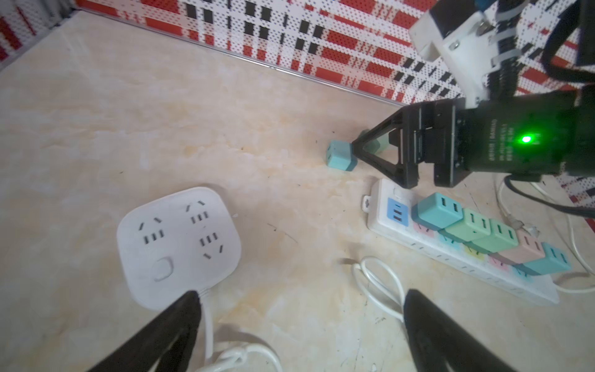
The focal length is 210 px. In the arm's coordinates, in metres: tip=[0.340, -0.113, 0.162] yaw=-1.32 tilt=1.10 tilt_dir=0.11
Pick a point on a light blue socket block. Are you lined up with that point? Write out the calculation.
Light blue socket block: pixel (438, 211)
Where the gripper would land, going straight down: (259, 325)
Gap right in the picture ≈ 0.207 m
Gap up in the picture ≈ 0.113 m
Picture right, in the arm's axes = (cos(yaw), sin(yaw)) = (cos(-1.32), sin(-1.32)) = (0.248, -0.969)
Picture up, in the arm's axes = (-sin(yaw), cos(yaw)) = (0.969, 0.248)
Move = gap right · picture right + gap up · picture up = 0.207 · (0.248, -0.969) + 0.113 · (0.969, 0.248) = (0.161, -0.173) m
Target = tip + move = (0.340, -0.113) + (0.161, -0.173) = (0.501, -0.286) m
Length of the move = √(0.161² + (-0.173)²) = 0.236 m
Lined up (within 0.02 m)? 0.236 ≥ 0.02, so no
